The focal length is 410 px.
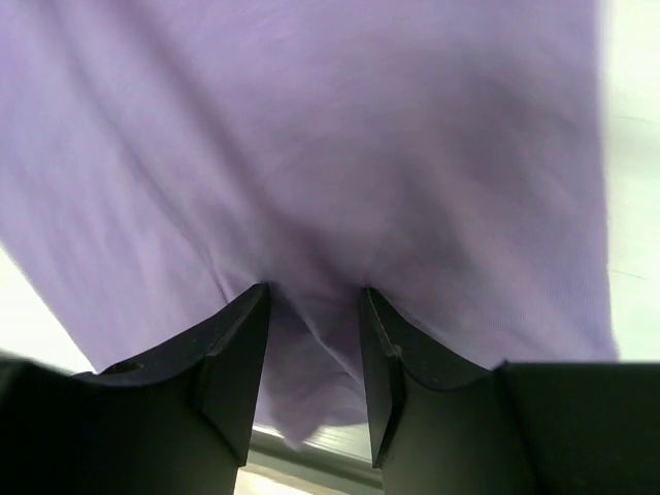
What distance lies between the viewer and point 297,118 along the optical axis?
0.406 feet

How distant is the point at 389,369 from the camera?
0.078 m

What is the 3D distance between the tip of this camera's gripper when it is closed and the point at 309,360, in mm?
37

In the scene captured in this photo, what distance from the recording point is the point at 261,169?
134 mm

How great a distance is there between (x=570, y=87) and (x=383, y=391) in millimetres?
89

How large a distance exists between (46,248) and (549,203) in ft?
0.646

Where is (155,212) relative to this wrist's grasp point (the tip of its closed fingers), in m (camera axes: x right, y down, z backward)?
(-0.060, -0.032, -0.003)

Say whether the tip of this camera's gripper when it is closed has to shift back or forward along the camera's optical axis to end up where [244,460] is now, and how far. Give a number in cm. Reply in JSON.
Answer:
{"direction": "back", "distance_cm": 4.1}

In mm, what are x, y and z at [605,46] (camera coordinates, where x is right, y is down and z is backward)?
(66, -49, -95)

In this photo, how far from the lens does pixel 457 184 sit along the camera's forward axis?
12.1cm

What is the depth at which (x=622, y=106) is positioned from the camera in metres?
0.101

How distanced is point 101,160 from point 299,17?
0.089m

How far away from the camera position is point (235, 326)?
0.340 feet

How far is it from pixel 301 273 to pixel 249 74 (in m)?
0.069

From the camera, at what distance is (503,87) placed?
0.344 ft

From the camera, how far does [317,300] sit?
0.155m

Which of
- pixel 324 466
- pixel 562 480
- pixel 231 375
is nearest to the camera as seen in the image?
pixel 562 480

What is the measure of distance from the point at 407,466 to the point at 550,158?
8.9cm

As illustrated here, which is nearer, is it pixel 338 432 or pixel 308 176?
pixel 308 176

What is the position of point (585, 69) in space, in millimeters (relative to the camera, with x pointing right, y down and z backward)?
(63, -46, -99)

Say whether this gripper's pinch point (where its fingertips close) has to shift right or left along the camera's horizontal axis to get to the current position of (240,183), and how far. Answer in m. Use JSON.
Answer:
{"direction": "left", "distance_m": 0.024}

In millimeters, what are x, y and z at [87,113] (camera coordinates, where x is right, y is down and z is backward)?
(-83, -48, -136)

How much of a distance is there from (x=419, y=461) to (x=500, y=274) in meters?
0.086

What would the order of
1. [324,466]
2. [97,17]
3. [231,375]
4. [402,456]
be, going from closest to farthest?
1. [402,456]
2. [231,375]
3. [97,17]
4. [324,466]

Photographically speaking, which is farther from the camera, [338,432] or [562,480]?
[338,432]

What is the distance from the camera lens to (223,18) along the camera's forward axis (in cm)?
11.3

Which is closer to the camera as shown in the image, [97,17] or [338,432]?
[97,17]
